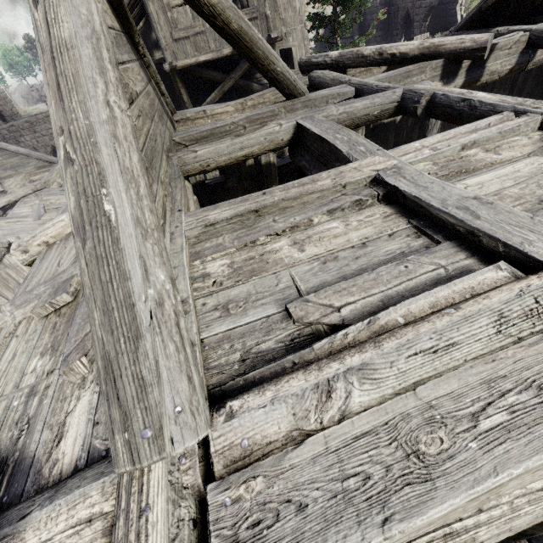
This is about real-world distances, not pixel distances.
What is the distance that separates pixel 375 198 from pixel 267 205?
3.57ft

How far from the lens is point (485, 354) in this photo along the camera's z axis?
1323 mm

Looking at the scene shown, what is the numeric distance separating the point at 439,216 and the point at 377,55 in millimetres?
7075

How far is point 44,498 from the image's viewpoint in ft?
4.48

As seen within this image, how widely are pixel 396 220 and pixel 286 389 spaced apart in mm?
1884

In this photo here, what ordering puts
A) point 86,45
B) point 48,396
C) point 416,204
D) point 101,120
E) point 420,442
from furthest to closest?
1. point 416,204
2. point 48,396
3. point 86,45
4. point 101,120
5. point 420,442

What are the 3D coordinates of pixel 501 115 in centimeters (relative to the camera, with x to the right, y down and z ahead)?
(272, -185, 322)

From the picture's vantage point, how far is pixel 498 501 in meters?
1.23

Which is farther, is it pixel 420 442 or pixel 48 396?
pixel 48 396

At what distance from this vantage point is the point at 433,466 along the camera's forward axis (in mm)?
1044

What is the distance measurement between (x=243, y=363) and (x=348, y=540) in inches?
38.4

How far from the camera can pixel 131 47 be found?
4.50m

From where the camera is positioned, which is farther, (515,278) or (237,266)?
(237,266)

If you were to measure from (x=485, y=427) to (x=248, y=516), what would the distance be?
1005mm

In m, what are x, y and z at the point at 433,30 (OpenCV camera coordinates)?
(14.53, -21.59, 24.28)

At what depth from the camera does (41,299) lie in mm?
2756

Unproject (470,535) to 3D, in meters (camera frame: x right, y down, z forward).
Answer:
(0.89, 1.19, 1.22)

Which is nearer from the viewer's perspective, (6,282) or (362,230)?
(362,230)

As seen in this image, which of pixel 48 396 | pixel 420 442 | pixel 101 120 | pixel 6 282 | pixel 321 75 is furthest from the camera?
pixel 6 282

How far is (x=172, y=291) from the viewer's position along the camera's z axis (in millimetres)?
1443

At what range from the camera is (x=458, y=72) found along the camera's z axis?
6520 millimetres

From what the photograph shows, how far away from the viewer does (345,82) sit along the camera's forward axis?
21.1 feet

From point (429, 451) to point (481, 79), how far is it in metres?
9.08
